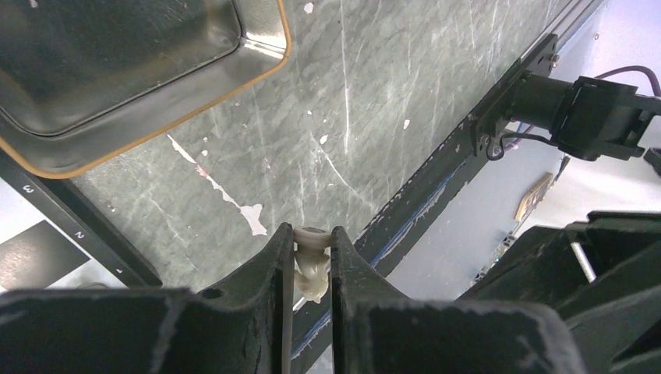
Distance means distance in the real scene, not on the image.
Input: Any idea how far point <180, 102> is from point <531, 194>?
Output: Taking depth into account, point <180, 102> and point <531, 194> are 82.2 cm apart.
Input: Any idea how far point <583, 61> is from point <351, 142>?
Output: Taking depth into account, point <583, 61> and point <351, 142> are 58.0 cm apart.
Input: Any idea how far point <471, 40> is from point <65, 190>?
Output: Taking depth into account, point <471, 40> and point <65, 190> are 36.5 cm apart.
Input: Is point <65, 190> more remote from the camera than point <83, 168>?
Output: yes
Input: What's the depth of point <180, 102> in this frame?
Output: In camera coordinates, point <180, 102> has a depth of 15.2 cm.
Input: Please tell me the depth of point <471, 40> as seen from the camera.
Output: The depth of point <471, 40> is 34.5 cm.
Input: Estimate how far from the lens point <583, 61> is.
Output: In camera coordinates, point <583, 61> has a depth of 60.8 cm.
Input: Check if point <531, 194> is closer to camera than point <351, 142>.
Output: no
